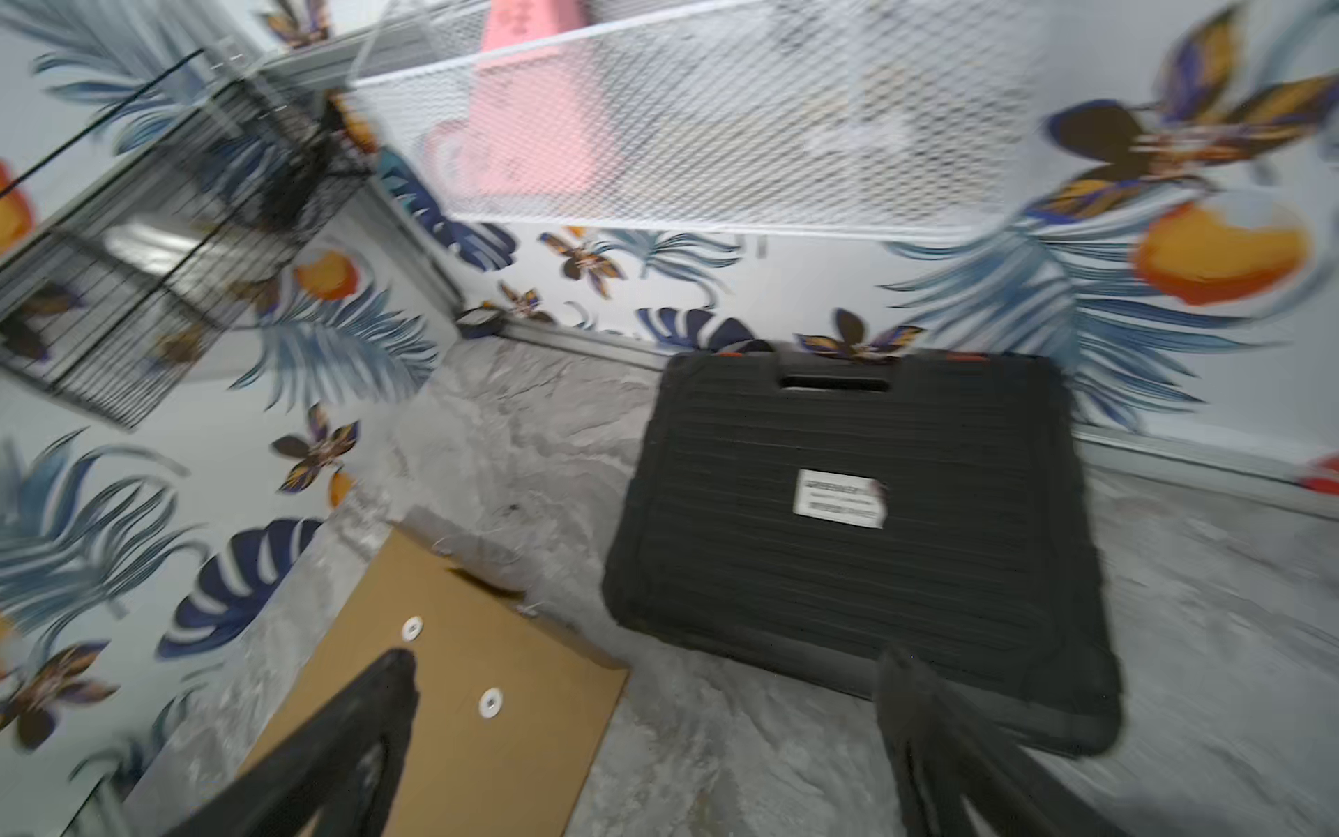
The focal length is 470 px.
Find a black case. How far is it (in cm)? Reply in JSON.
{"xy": [973, 579], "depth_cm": 34.0}
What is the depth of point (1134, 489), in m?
0.408
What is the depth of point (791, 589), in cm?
37.7
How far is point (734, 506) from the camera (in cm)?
42.8
